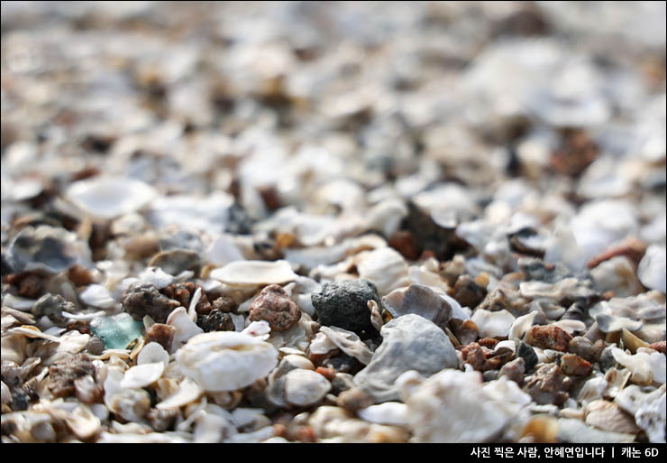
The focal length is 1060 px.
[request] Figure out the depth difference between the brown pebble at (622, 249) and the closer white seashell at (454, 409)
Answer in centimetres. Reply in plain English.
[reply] The brown pebble at (622, 249) is farther by 6.7 cm.
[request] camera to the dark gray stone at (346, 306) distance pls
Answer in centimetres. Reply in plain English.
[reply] Depth: 22.2 cm.
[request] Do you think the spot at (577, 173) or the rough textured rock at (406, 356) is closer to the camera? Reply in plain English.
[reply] the rough textured rock at (406, 356)
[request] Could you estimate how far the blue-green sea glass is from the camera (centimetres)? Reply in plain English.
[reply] Looks like 22.3 cm.
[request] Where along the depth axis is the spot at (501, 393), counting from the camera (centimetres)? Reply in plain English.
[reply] Somewhere near 20.0 cm.
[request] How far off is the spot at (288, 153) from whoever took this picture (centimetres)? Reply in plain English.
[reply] Roughly 32.7 cm.
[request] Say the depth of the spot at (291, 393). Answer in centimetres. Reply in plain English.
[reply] About 20.4 cm.
